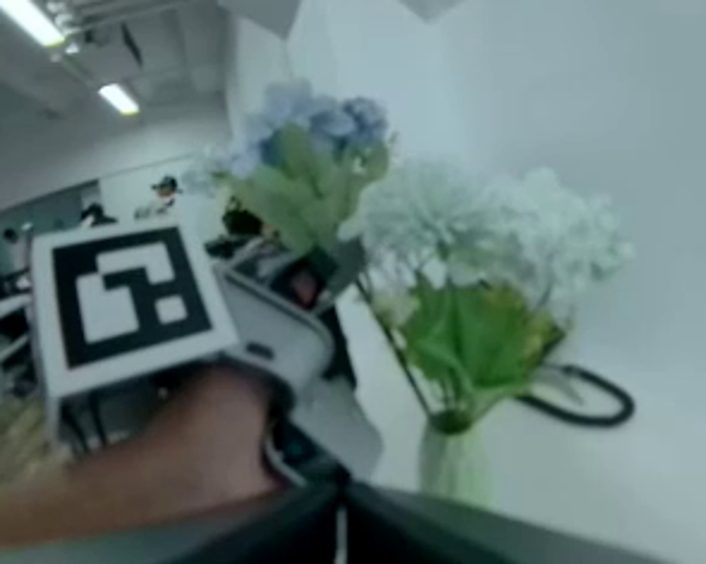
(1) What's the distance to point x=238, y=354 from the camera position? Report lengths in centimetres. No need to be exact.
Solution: 12 centimetres
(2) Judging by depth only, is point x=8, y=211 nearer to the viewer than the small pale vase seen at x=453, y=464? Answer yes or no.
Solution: No
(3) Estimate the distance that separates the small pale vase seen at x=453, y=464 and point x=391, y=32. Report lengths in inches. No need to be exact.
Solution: 27 inches
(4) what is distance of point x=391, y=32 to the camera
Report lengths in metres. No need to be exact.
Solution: 0.60 metres
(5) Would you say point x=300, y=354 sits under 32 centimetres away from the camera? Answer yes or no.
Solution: Yes
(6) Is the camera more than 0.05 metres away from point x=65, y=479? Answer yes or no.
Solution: Yes
